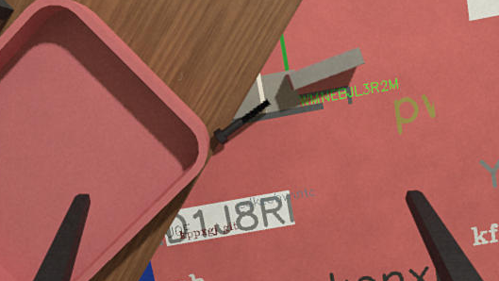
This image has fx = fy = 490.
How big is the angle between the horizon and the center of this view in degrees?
About 82 deg.
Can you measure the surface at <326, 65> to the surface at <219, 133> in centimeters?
About 10.7cm.
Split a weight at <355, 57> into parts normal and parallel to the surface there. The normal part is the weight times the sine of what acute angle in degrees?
About 90 deg.
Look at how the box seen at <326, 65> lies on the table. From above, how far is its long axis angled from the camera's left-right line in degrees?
About 20 deg.
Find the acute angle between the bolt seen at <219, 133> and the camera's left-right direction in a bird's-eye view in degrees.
About 36 deg.
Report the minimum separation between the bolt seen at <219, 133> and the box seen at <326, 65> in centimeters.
About 2.2cm.
